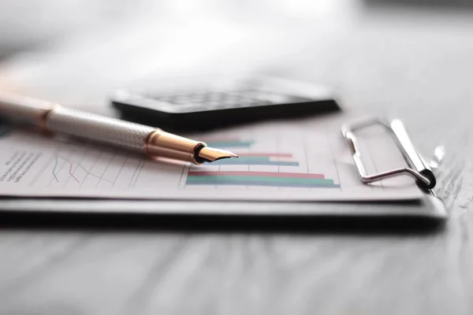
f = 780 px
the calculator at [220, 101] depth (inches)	17
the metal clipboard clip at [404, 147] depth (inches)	15
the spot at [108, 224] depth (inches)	13
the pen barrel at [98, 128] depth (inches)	15
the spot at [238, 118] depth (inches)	17
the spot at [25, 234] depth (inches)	13
